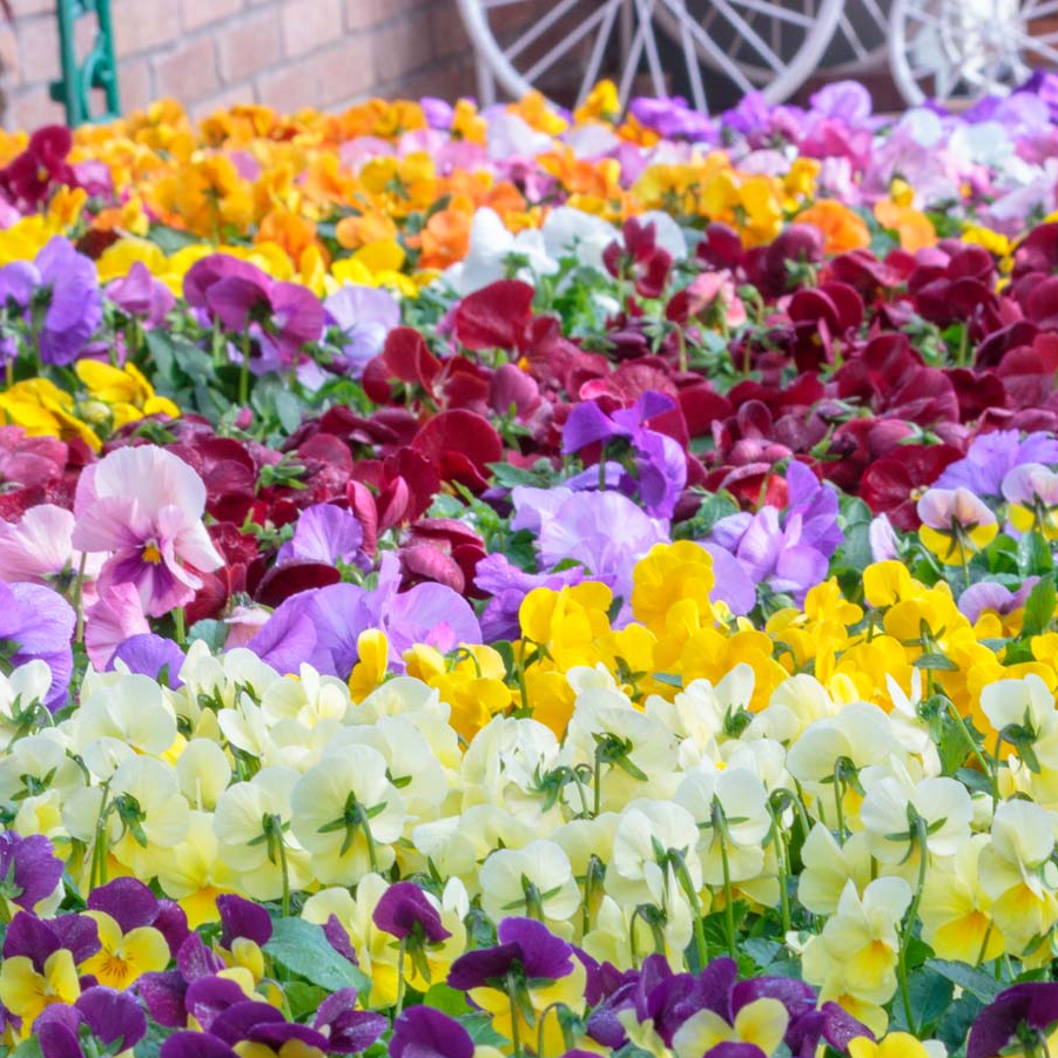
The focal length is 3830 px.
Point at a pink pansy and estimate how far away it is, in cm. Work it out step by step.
Pixel: (147, 526)
Edges: (110, 451), (182, 605)
Span in pixels = √((182 - 110)² + (605 - 451)²) = 170 px
Physical span ≈ 7.0 cm
Distance from the camera = focal length · physical span / span in pixels = 3830 · 7.0 / 170 = 157.7 cm
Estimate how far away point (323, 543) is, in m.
1.683
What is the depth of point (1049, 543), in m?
1.784
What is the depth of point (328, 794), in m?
1.313
